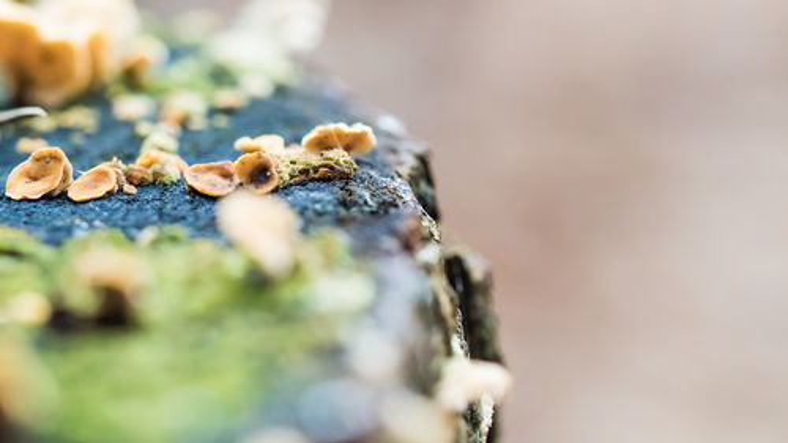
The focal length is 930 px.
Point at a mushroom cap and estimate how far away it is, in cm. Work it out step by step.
Location: (262, 230)
Opposite edges: (227, 197), (297, 262)
Size in pixels = √((297 − 227)² + (262 − 197)²) = 96 px
Real size ≈ 1.7 cm
Depth = focal length × real size ÷ size in pixels = 930 × 1.7 ÷ 96 = 16.5 cm
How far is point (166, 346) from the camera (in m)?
0.156
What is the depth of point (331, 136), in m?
0.213
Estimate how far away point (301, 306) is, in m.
0.162
